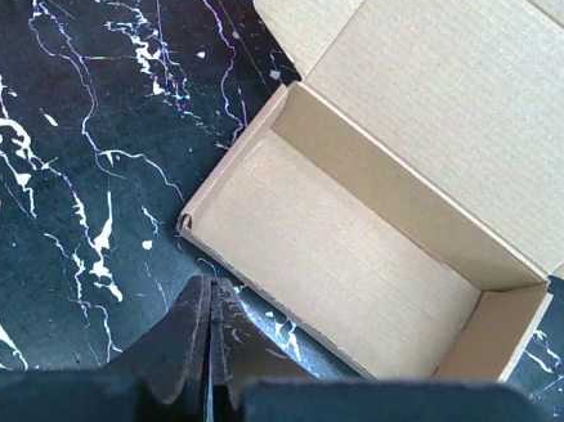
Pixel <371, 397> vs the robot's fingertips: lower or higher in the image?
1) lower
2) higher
1
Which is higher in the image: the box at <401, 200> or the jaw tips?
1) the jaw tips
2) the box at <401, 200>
2
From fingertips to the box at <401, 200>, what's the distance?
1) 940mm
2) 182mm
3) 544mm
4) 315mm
2
